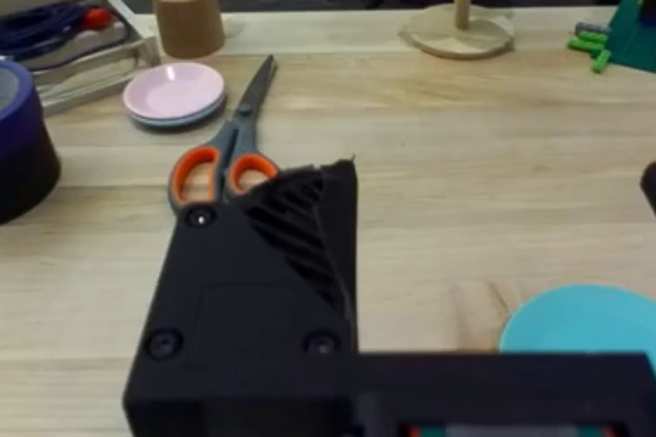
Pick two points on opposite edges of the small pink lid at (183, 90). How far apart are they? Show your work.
True size ≈ 7.9 cm
Opposite edges: (122, 95), (222, 87)
Size in the image = √((222 − 122)² + (95 − 87)²) = 100 px
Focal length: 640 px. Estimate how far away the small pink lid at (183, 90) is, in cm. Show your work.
Distance from the camera = focal length × true size / size in the image = 640 × 7.9 / 100 = 50.6 cm
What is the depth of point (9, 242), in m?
0.404
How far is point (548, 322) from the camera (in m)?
0.342
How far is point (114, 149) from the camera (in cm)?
47.9
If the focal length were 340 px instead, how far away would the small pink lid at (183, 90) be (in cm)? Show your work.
Distance from the camera = focal length × true size / size in the image = 340 × 7.9 / 100 = 26.9 cm
